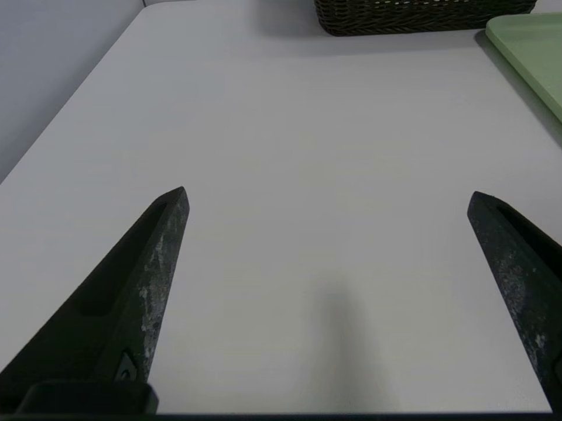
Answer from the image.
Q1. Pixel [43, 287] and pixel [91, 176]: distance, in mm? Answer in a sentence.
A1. As the crow flies, pixel [43, 287] to pixel [91, 176] is 96 mm.

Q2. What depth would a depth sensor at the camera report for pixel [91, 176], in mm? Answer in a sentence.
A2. Along the camera's viewing axis, pixel [91, 176] is 284 mm out.

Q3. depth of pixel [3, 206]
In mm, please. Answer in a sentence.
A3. Measured from the camera, pixel [3, 206] is 270 mm away.

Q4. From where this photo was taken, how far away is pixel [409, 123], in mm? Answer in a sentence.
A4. The scene depth at pixel [409, 123] is 299 mm.

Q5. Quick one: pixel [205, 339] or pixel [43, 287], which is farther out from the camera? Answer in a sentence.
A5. Between pixel [43, 287] and pixel [205, 339], the more distant from the lens is pixel [43, 287].

